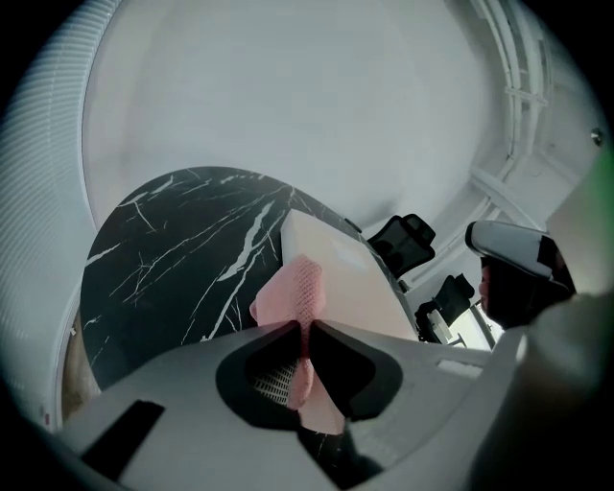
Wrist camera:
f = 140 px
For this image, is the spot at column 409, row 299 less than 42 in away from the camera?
no
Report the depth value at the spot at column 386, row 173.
approximately 954 mm
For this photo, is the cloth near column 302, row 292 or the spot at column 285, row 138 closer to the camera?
the cloth near column 302, row 292
